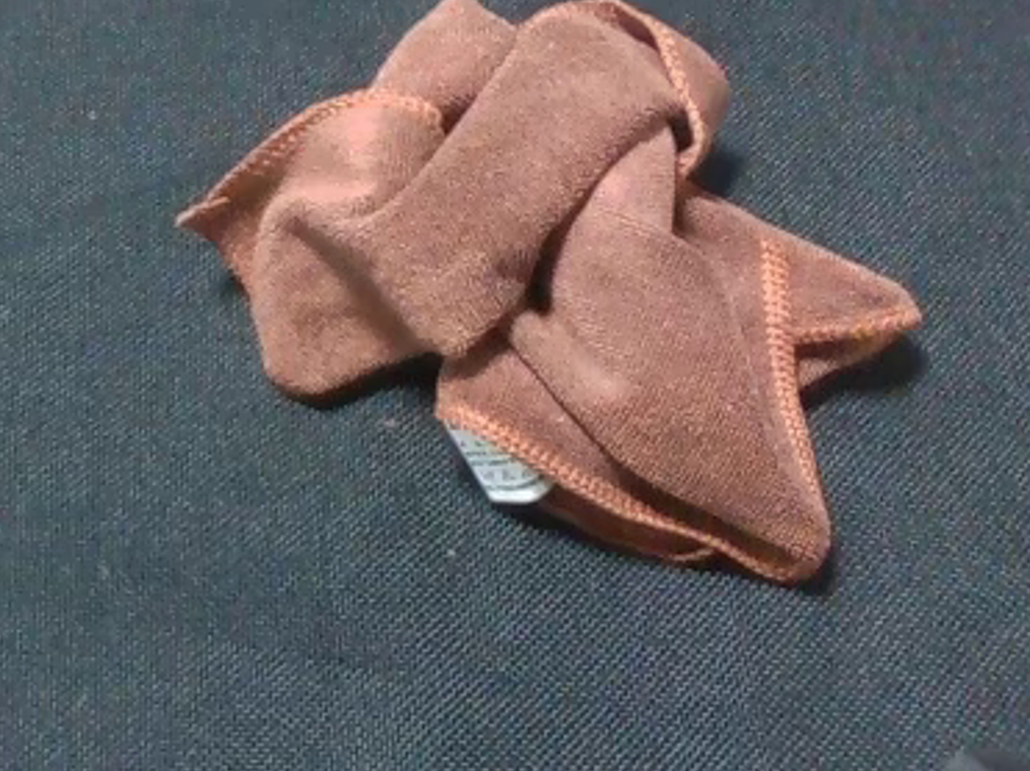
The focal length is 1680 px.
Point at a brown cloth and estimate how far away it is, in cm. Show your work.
Pixel: (492, 212)
Opposite edges: (293, 121), (828, 373)
Apparent size = √((828 − 293)² + (373 − 121)²) = 591 px
True size ≈ 14.3 cm
Distance = focal length × true size ÷ apparent size = 1680 × 14.3 ÷ 591 = 40.6 cm
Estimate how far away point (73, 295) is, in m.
0.433
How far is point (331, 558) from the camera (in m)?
0.394
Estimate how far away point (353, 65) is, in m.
0.473
